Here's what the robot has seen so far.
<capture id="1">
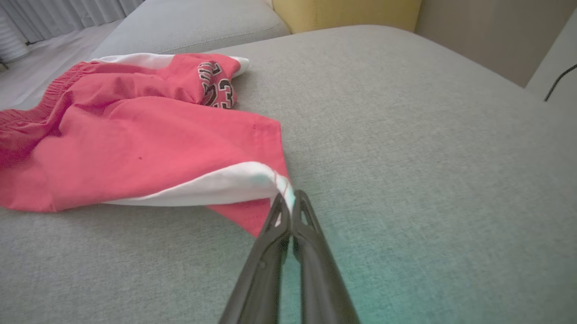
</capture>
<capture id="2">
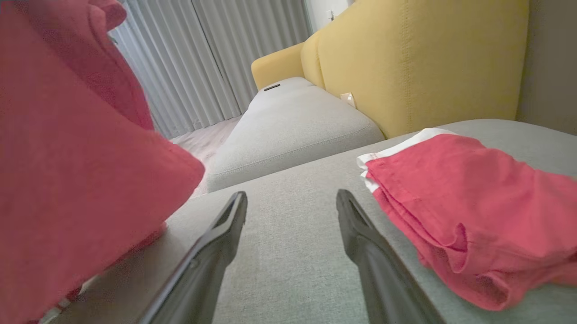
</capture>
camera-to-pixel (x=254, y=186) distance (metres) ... 0.41
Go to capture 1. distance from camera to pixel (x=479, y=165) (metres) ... 0.16
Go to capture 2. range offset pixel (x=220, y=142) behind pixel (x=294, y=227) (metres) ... 2.24
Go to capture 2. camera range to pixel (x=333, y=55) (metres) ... 1.05
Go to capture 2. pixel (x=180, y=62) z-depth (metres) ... 3.34
